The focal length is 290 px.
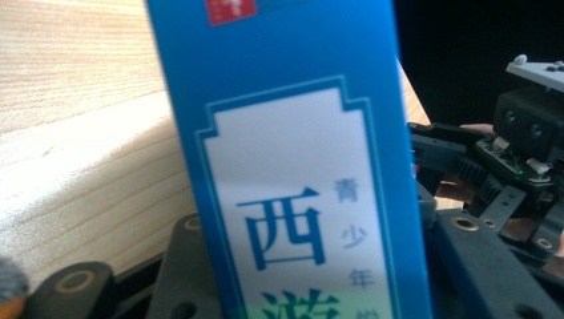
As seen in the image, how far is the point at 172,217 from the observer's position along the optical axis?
12.9 centimetres

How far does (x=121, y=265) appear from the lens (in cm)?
11.0

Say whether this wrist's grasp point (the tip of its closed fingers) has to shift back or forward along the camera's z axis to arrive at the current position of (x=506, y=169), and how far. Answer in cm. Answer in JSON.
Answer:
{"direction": "forward", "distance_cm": 6.3}

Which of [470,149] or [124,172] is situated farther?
[470,149]

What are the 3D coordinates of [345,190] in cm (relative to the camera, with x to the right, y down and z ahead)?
(1.1, 0.6, 5.1)

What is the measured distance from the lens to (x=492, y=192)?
17.5cm

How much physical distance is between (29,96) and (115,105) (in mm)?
29

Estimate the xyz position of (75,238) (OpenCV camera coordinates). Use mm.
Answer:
(-74, 28, 103)

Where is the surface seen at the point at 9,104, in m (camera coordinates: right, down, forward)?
(-0.098, -0.020, 0.103)

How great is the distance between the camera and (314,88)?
0.047 meters

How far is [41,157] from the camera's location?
0.340ft

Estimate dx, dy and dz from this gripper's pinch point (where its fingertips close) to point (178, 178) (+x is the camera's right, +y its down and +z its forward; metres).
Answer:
(-0.059, 0.002, 0.023)

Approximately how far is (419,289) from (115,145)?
122 mm

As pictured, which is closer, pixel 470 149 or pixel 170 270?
pixel 170 270

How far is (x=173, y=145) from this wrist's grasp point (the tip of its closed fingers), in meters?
0.070

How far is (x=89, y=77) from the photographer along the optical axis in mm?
124

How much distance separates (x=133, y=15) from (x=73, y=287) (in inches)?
5.50

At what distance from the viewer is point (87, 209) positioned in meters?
0.108

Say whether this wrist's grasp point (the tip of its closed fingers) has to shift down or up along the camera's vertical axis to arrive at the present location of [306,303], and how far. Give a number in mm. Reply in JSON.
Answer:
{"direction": "down", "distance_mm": 21}

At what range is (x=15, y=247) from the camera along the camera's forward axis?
0.092 metres

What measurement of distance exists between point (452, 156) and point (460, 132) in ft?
0.087

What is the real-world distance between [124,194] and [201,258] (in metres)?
0.069

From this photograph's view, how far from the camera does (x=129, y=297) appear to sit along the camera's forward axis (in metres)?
0.071

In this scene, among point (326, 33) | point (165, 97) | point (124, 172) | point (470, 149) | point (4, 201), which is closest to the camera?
point (326, 33)

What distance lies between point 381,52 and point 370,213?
0.027 m

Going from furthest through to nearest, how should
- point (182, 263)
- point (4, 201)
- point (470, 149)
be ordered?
point (470, 149) → point (4, 201) → point (182, 263)

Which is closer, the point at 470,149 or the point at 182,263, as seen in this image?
the point at 182,263
